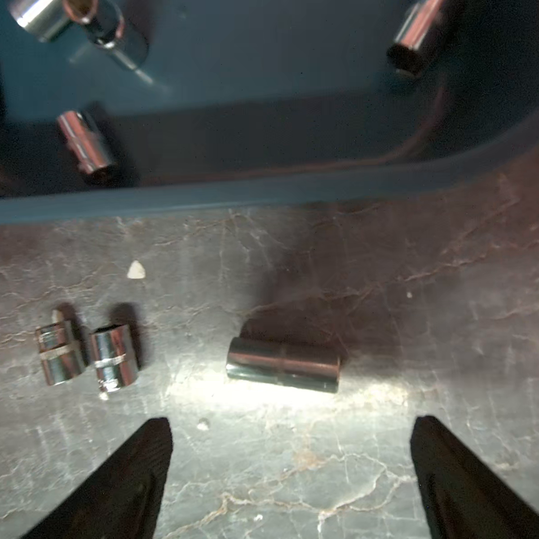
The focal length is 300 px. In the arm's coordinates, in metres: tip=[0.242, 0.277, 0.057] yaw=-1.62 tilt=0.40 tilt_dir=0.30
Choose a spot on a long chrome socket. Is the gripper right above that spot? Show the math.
Long chrome socket: at (284, 367)
Going straight down, the gripper lands at: (299, 382)
Error right in the image ≈ -0.007 m
Error up in the image ≈ 0.006 m
Image right, in the arm's axes = (cos(yaw), sin(yaw)) = (cos(-1.62), sin(-1.62)) = (-0.049, -0.999)
Image up, in the arm's axes = (-sin(yaw), cos(yaw)) = (0.999, -0.049)
Move = error right * image right + error up * image up = -0.007 * (-0.049, -0.999) + 0.006 * (0.999, -0.049) = (0.006, 0.007) m
New position = tip + move = (0.242, 0.277) + (0.006, 0.007) = (0.248, 0.284) m
Distance to move = sqrt(0.006^2 + 0.007^2) = 0.009 m
Lined up (within 0.02 m)? 0.009 < 0.02, so yes
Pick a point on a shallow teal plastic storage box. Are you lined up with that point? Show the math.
Shallow teal plastic storage box: at (187, 198)
Going straight down, the gripper lands at: (299, 382)
Error right in the image ≈ -0.021 m
Error up in the image ≈ 0.067 m
Image right, in the arm's axes = (cos(yaw), sin(yaw)) = (cos(-1.62), sin(-1.62)) = (-0.049, -0.999)
Image up, in the arm's axes = (-sin(yaw), cos(yaw)) = (0.999, -0.049)
Move = error right * image right + error up * image up = -0.021 * (-0.049, -0.999) + 0.067 * (0.999, -0.049) = (0.068, 0.018) m
New position = tip + move = (0.242, 0.277) + (0.068, 0.018) = (0.310, 0.295) m
Distance to move = sqrt(0.068^2 + 0.018^2) = 0.070 m
Lined up (within 0.02 m)? 0.070 >= 0.02, so no
